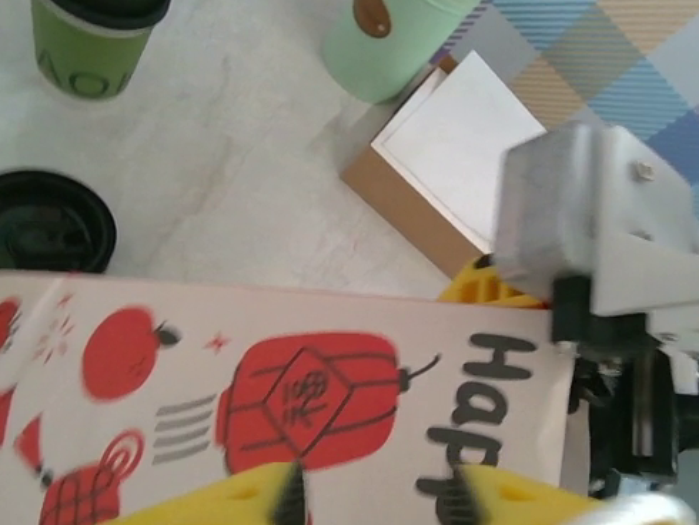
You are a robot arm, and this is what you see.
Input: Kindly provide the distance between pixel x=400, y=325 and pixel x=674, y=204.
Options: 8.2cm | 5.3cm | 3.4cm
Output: 8.2cm
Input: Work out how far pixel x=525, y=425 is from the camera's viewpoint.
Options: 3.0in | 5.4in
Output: 5.4in
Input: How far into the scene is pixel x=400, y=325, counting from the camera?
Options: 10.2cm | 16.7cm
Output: 16.7cm
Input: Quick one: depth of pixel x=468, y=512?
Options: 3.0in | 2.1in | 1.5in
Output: 3.0in
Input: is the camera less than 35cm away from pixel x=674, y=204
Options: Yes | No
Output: Yes
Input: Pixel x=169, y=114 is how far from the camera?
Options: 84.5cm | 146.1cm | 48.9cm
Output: 48.9cm
